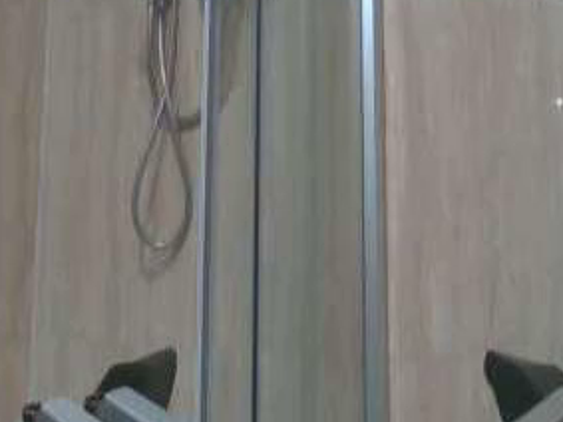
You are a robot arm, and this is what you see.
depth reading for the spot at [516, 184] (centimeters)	100.7
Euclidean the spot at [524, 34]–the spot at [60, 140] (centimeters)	101.2
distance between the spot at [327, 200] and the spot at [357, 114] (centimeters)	12.5
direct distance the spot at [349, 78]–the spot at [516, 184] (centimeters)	31.6
